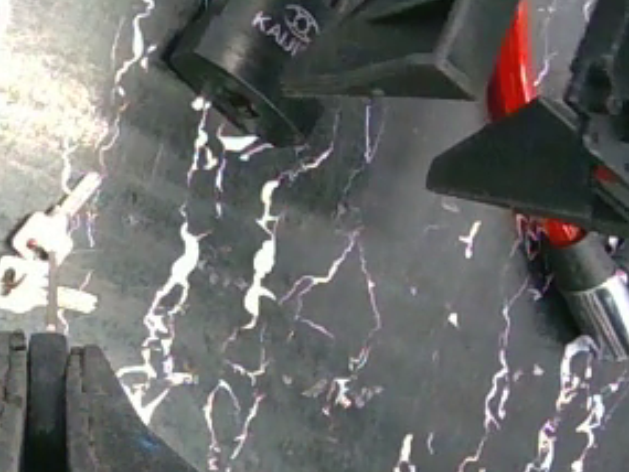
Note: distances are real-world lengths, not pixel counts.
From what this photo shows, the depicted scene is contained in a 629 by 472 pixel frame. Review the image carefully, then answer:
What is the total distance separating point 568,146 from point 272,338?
125 mm

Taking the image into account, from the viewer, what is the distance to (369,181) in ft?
1.326

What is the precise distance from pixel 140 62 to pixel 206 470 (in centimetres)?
15.7

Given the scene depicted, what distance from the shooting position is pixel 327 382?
399mm

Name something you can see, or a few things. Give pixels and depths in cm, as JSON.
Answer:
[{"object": "padlock", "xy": [268, 20], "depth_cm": 34.4}, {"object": "key", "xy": [36, 272], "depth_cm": 32.4}]

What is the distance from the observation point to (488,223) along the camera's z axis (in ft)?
1.447

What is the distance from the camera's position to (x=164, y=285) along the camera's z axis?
35.5 cm

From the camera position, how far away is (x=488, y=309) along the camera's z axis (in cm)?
44.4

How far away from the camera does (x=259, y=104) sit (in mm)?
350

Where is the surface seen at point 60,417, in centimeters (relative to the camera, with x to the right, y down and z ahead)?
(-3.1, 2.2, 11.4)

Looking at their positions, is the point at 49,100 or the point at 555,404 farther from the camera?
the point at 555,404

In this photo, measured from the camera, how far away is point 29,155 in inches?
12.68

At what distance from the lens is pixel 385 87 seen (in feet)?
0.949

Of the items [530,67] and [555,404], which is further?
[555,404]

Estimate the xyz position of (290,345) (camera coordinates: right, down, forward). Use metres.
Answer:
(-0.011, 0.043, 0.388)

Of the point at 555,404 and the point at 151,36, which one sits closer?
the point at 151,36

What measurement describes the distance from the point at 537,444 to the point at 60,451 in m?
0.382

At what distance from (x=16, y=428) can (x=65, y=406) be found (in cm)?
1.7
